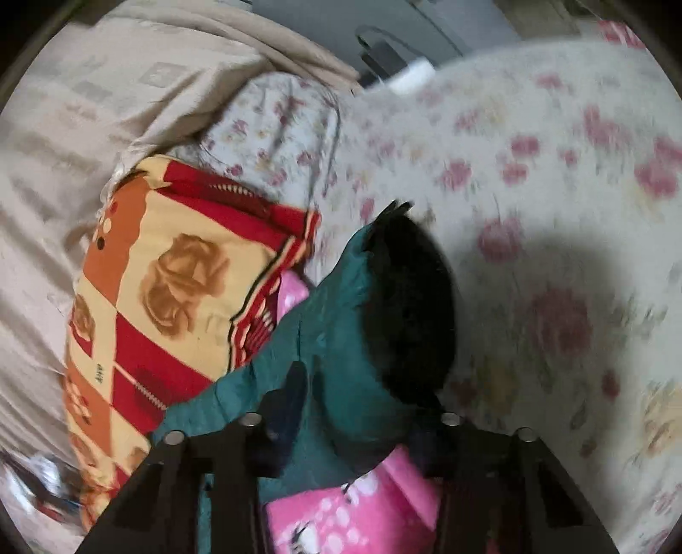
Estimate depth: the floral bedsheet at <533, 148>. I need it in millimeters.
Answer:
101
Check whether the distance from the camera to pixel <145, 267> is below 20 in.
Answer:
Yes
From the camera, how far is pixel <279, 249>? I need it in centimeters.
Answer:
31.8
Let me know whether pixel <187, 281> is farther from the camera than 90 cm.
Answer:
No
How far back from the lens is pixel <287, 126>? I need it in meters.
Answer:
0.371
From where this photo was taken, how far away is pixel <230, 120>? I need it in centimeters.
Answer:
36.5
